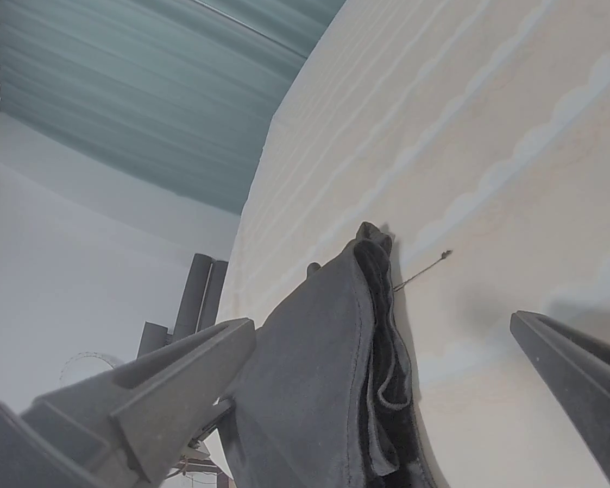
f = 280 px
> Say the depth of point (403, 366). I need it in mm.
Around 154 millimeters.
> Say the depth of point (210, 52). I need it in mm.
Around 1390 millimeters.
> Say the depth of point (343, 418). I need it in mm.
Around 183 millimeters.
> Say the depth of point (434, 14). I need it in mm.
Around 217 millimeters.
